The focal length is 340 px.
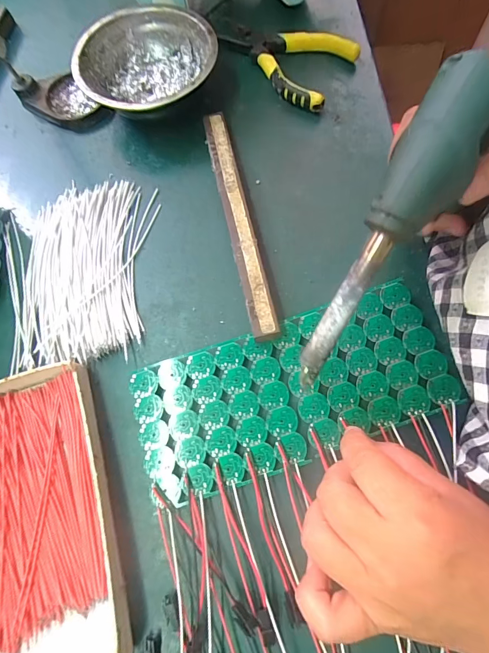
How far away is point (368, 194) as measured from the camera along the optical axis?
0.952 ft

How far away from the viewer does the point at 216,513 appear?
23.9 cm

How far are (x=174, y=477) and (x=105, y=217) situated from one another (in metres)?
0.22

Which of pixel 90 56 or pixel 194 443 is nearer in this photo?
pixel 194 443

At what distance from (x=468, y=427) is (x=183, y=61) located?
1.332ft

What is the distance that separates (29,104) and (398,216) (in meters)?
0.37

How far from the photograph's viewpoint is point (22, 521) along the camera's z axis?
0.23m

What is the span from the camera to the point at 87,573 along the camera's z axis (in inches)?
8.69

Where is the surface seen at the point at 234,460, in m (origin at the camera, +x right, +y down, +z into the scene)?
(-0.006, 0.090, 0.234)

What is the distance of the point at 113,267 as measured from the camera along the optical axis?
0.29 metres

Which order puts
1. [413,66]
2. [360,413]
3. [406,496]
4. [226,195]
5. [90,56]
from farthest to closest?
[413,66] > [90,56] > [226,195] > [360,413] > [406,496]

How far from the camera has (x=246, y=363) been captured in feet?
0.83

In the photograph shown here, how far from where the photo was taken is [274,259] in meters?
0.28

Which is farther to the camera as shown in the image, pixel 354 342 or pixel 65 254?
pixel 65 254

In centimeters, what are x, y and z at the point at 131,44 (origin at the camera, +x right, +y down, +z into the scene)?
(-11.0, -27.7, 33.7)

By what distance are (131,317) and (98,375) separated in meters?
0.05

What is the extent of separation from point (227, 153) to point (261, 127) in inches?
2.08

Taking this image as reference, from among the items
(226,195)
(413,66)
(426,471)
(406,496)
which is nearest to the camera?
(406,496)

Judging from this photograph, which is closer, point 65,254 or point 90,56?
point 65,254

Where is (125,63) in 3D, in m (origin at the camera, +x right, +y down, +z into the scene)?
(-0.118, -0.262, 0.341)

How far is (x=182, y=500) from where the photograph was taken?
23.1cm

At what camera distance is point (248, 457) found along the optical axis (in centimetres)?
23.4

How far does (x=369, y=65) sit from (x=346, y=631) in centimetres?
43.6
